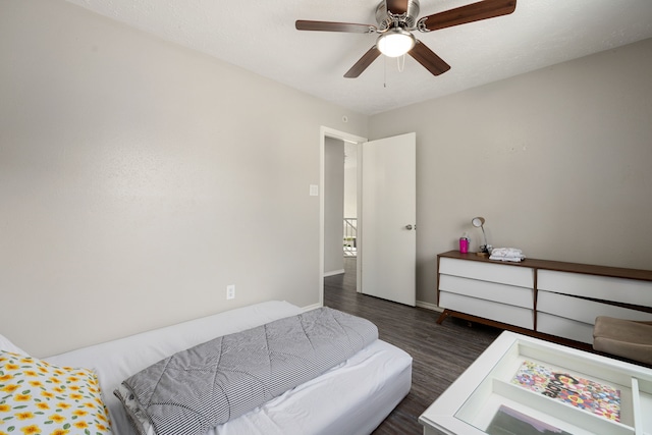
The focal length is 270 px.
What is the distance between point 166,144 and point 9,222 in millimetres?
1014

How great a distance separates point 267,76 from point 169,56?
89 cm

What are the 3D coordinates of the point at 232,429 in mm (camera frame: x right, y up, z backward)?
(-362, -823, -1060)

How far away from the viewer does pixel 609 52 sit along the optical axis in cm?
227

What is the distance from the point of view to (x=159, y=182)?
83.7 inches

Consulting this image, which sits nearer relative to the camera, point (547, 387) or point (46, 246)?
point (547, 387)

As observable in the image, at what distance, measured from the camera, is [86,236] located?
6.00 feet

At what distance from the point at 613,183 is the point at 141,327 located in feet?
12.9

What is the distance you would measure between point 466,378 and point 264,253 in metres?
2.05

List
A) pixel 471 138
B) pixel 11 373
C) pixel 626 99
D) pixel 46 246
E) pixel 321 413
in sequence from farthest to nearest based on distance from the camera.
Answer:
pixel 471 138
pixel 626 99
pixel 46 246
pixel 321 413
pixel 11 373

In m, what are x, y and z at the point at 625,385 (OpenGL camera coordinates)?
(1.32, -0.74, -1.21)

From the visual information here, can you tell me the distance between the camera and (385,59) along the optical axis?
2.44 metres

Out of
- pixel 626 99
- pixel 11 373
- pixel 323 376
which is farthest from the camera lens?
pixel 626 99

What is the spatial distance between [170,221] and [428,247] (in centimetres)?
281

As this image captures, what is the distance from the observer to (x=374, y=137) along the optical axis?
154 inches

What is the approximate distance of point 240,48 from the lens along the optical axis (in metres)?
2.28

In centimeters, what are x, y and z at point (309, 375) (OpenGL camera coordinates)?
(-8, -78, -135)

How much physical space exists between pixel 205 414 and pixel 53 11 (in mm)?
2497

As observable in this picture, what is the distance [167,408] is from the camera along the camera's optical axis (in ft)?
3.33

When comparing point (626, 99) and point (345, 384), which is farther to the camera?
point (626, 99)

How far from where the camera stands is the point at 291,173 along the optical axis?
2992 mm

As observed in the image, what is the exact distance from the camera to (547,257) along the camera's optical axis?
8.45 feet

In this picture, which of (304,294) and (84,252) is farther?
(304,294)
